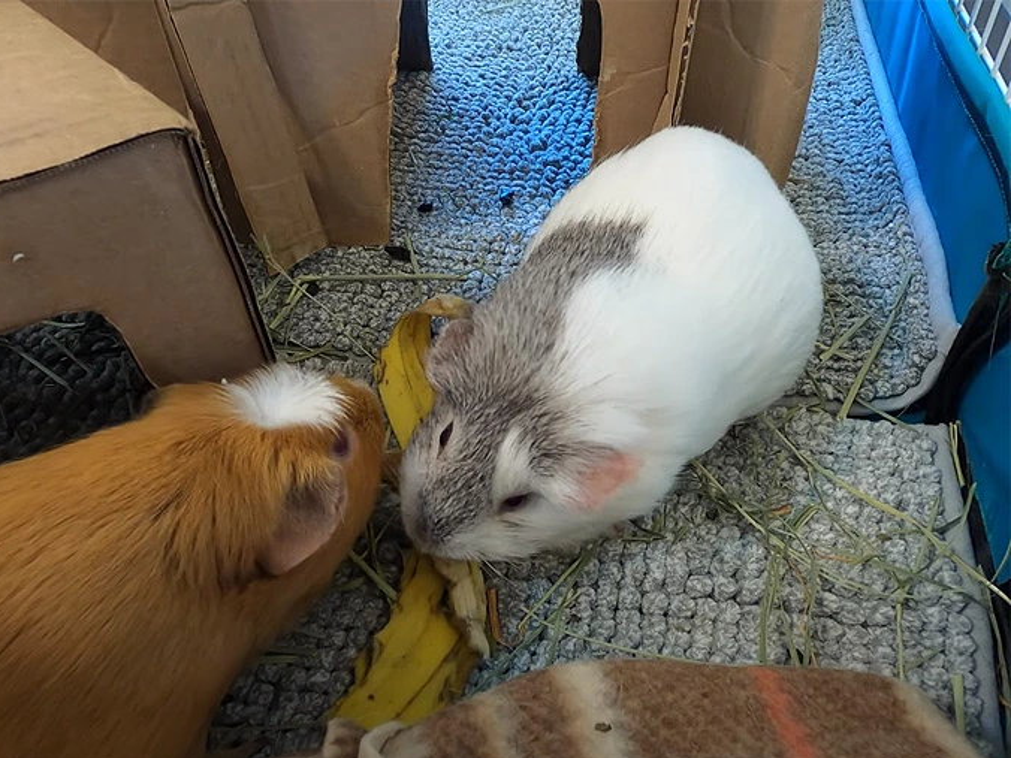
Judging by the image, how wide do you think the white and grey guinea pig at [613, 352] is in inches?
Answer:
3.8 inches
